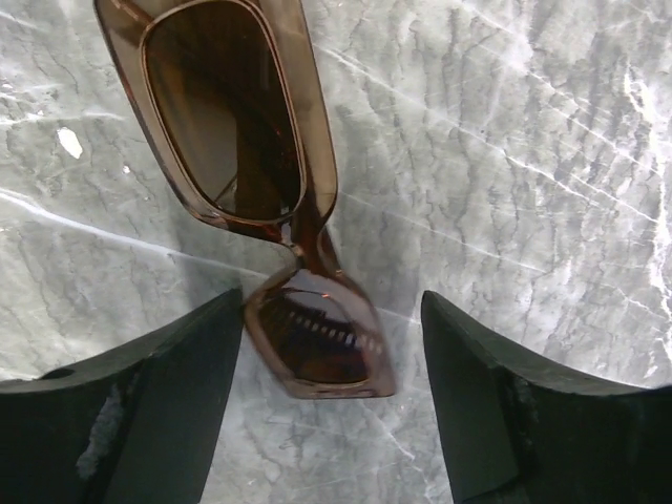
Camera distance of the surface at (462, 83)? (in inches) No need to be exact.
Its depth is about 5 in.
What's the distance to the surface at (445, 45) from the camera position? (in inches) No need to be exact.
It's about 5 in away.
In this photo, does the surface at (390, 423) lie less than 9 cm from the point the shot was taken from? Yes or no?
no
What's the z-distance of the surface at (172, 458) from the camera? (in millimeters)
The depth is 90 mm.
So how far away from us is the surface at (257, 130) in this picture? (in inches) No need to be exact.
Depth: 4 in.
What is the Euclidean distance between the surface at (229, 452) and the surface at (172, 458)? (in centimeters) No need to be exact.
About 12 cm.
